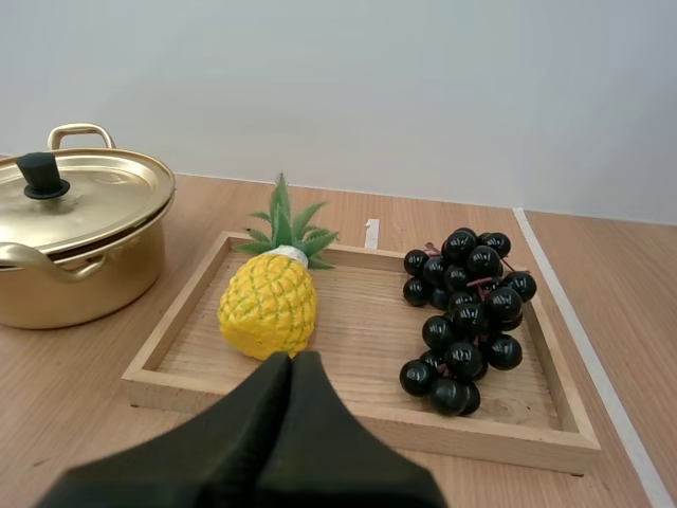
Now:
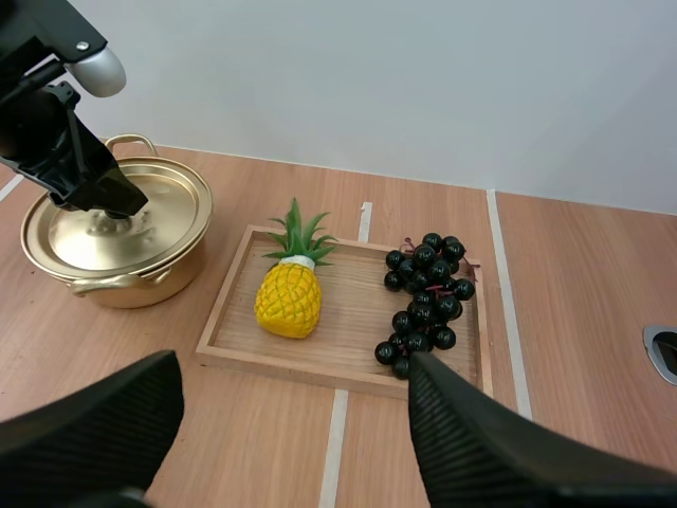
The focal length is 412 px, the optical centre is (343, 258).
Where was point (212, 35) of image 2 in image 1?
[193, 26]
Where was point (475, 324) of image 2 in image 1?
[538, 343]
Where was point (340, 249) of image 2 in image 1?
[342, 257]
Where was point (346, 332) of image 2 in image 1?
[354, 357]
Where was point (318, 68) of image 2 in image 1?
[314, 60]
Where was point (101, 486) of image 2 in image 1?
on the gripper
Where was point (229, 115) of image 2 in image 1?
[210, 126]
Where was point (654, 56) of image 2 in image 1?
out of view
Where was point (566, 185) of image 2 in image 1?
[607, 199]
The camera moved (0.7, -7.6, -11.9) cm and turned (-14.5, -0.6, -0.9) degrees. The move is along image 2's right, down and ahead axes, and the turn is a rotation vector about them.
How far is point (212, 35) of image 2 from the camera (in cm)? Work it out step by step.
Same point in image 1: (193, 26)
Lens distortion: small
With the camera's turn undone = (193, 26) rotated by (14.5, 0.6, 0.9) degrees = (172, -140)
Shift in y = -140 - 35 = -175 px
Pixels from centre = -140 - 258 = -398 px
Depth = (focal length * move down - pixels from centre * move ahead) / shift = (412 * (-7.6) - (-398) * (-11.9)) / (-175) = (-3131.2 - 4736.2) / (-175) = -7867.4 / (-175) = 45.0 cm
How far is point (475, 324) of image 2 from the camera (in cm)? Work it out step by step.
Same point in image 1: (538, 343)
Lens distortion: small
With the camera's turn undone = (538, 343) rotated by (14.5, 0.6, 0.9) degrees = (539, 241)
Shift in y = 241 - 324 = -83 px
Pixels from centre = 241 - 258 = -17 px
Depth = (focal length * move down - pixels from centre * move ahead) / shift = (412 * (-7.6) - (-17) * (-11.9)) / (-83) = (-3131.2 - 202.3) / (-83) = -3333.5 / (-83) = 40.2 cm
